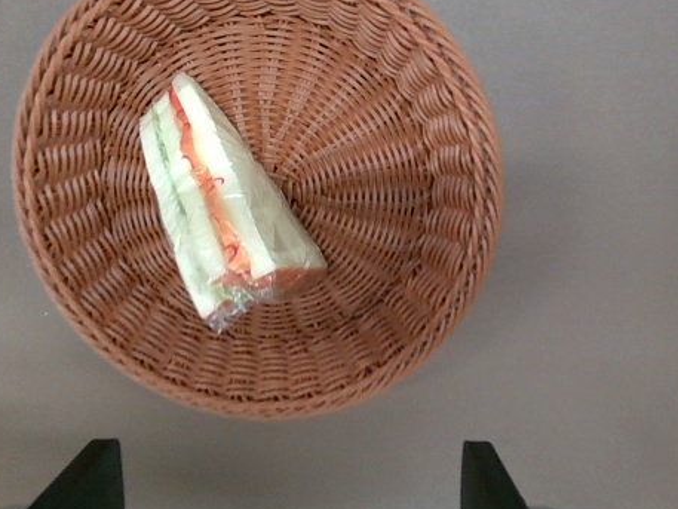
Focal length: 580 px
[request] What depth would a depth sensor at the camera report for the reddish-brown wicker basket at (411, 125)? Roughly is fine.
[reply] From the look of it, the reddish-brown wicker basket at (411, 125) is 15 inches from the camera.
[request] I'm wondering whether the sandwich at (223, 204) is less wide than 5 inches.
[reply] yes
